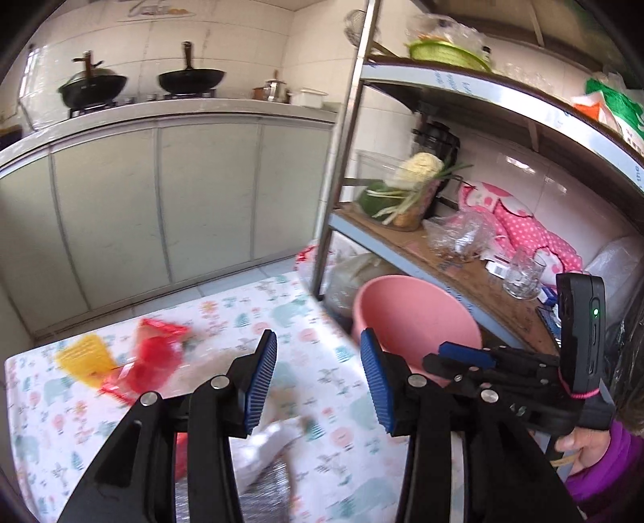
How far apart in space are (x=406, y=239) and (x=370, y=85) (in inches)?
15.89

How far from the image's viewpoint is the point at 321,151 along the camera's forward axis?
1.05m

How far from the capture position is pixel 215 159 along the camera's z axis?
77.0 cm

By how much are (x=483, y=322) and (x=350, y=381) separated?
0.30 m

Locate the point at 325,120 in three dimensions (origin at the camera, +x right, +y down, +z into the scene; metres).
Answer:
(0.023, -0.686, 0.960)

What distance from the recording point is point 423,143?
23.76 inches

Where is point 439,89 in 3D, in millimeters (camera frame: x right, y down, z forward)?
(227, -350, 335)

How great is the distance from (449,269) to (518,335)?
0.638ft

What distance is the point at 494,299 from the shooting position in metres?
0.39

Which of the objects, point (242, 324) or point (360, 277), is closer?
point (242, 324)

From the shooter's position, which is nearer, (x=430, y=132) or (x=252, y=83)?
(x=430, y=132)

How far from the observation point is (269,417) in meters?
0.20

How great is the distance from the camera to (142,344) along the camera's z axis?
209 millimetres

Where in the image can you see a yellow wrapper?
(83, 358)

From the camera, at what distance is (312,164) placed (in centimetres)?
106.4

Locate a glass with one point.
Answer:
(523, 274)

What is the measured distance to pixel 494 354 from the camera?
18.3 centimetres

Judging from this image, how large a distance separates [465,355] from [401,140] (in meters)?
0.86

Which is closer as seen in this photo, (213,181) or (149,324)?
(149,324)

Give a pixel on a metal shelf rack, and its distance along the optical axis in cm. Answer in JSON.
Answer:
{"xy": [463, 262], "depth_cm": 47.7}
